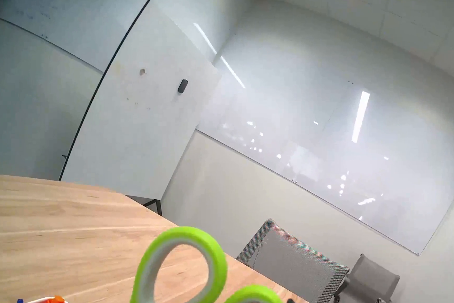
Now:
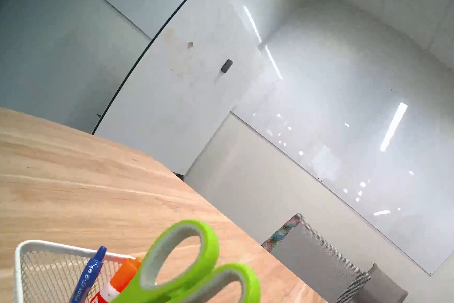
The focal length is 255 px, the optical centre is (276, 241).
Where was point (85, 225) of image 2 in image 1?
[39, 270]
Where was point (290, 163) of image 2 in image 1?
[263, 170]
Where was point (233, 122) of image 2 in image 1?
[200, 138]
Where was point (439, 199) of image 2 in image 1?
[414, 179]
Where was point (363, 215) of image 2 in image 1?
[342, 208]
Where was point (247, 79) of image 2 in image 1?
[206, 95]
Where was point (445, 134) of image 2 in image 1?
[409, 114]
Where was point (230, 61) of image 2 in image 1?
[185, 80]
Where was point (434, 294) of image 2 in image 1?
[425, 273]
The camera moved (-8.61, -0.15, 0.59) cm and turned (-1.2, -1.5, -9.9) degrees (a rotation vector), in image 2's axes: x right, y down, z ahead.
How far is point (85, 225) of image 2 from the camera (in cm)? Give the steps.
Match in image 1: (39, 270)
Lens distortion: too large to triangulate
Depth by eye ≈ 36.0 cm
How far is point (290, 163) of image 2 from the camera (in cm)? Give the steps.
Match in image 1: (263, 170)
Lens distortion: small
With the camera's turn undone = (263, 170) rotated by (1.2, 1.5, 9.9) degrees = (283, 164)
Disparity in x = 283 − 290 = -7 px, too small to triangulate
Depth by eye ≈ 269.6 cm
